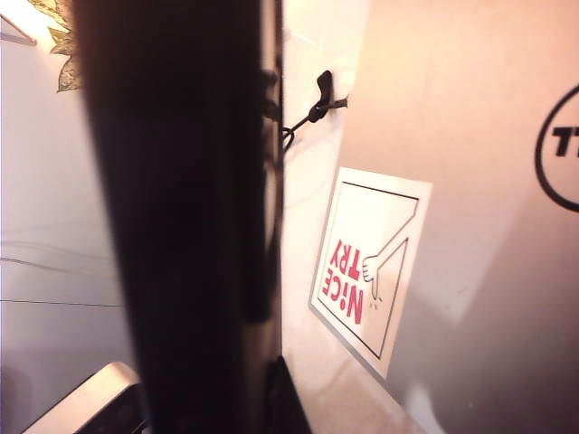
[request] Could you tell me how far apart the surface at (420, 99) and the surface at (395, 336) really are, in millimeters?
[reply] 109 millimeters
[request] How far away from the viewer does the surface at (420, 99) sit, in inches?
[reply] 7.5 inches
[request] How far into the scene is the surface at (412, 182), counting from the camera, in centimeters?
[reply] 18.8 centimeters
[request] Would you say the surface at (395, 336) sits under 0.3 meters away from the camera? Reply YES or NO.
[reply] YES
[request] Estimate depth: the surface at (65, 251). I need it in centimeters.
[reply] 99.4 centimeters
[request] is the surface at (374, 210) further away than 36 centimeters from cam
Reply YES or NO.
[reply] NO
